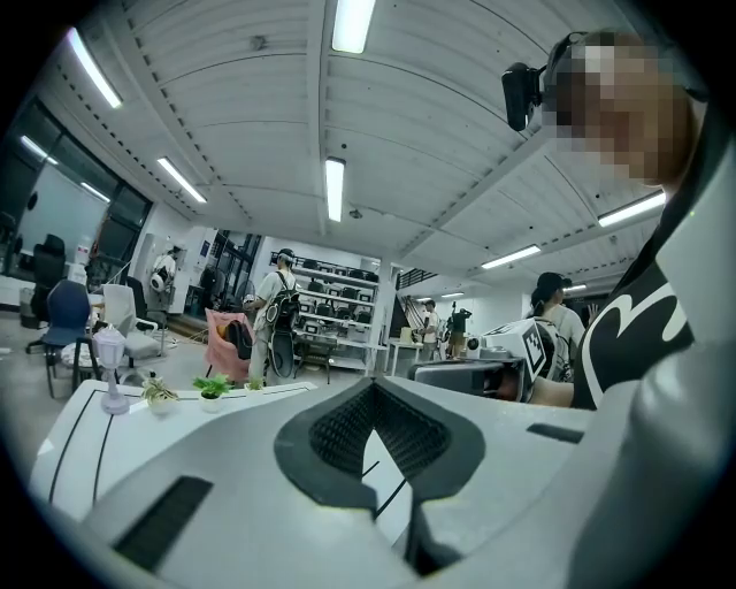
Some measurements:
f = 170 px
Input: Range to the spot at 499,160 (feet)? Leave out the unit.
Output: 4.5
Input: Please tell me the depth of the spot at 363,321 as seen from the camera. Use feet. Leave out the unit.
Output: 11.9
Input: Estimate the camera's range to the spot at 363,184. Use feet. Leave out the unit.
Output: 7.4
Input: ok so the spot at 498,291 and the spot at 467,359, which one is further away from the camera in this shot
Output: spot at 498,291
